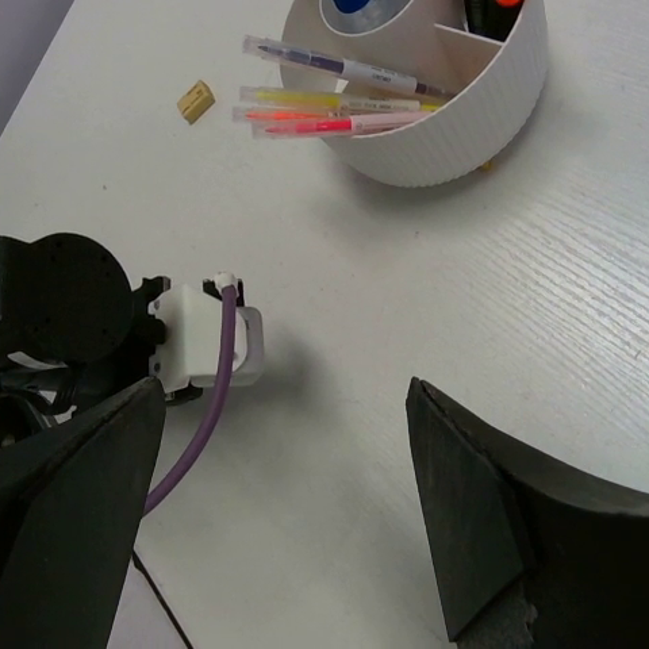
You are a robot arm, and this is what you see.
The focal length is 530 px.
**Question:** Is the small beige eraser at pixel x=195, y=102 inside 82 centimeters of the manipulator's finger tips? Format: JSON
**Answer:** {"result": true}

